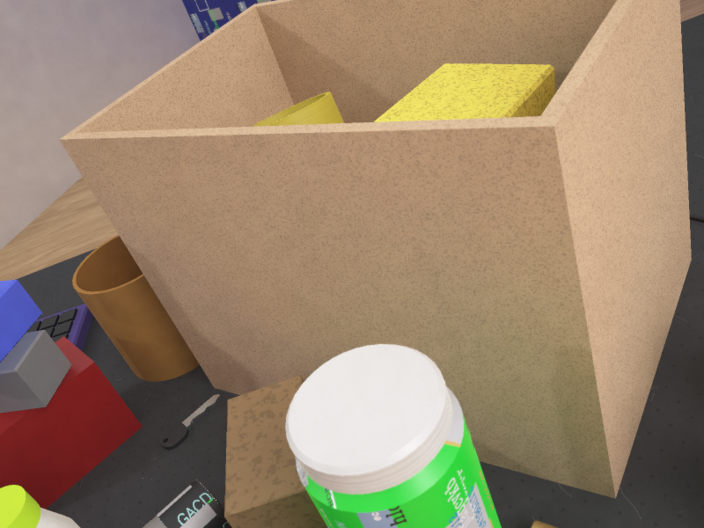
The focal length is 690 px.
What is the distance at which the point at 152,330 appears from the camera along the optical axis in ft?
1.738

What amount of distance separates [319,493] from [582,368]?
0.438ft

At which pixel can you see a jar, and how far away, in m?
(386, 444), 0.237 m

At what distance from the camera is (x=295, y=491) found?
1.103 ft

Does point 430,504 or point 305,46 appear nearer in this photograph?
point 430,504

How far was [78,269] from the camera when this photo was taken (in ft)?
1.802

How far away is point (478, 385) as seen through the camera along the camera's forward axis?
356 mm

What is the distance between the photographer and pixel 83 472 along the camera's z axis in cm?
49.9

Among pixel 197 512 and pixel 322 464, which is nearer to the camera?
pixel 322 464

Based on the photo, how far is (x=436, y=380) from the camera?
0.832ft

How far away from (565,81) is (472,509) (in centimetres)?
16.7

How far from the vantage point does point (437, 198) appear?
11.28 inches

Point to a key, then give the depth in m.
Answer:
[181,429], 0.502 m

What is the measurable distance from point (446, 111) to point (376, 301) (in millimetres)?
104

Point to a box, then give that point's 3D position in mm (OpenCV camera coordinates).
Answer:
(265,463), at (-45, 103, 357)

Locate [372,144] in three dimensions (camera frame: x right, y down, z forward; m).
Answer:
(0.009, -0.049, 0.286)

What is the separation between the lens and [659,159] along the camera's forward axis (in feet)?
1.222

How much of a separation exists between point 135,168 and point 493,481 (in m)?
0.268

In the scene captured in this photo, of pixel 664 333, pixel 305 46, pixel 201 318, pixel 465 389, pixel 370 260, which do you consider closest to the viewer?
pixel 370 260

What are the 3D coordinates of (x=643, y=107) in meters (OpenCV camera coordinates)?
(0.142, -0.076, 0.335)
